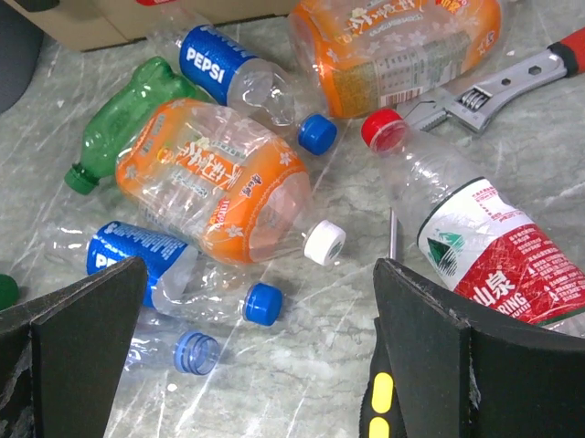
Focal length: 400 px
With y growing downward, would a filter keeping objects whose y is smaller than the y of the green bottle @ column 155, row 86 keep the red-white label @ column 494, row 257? no
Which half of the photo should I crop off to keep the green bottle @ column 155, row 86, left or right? right
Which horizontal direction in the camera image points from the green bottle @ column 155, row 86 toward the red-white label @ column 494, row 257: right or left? right
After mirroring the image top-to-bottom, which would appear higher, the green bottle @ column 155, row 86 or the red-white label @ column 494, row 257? the red-white label
